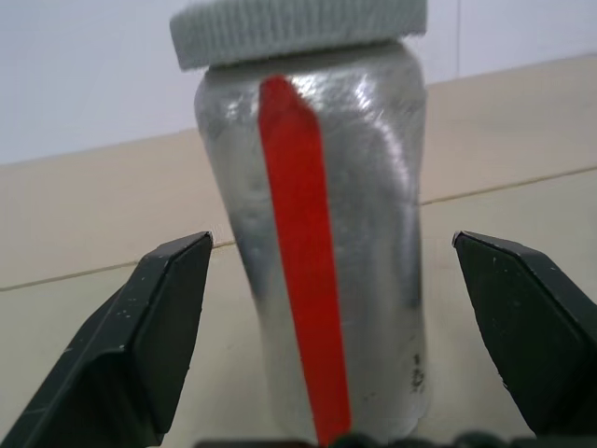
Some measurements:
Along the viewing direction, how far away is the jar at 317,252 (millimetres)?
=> around 79 millimeters
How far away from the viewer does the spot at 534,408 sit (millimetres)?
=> around 68 millimeters
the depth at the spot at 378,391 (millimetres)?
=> around 93 millimeters
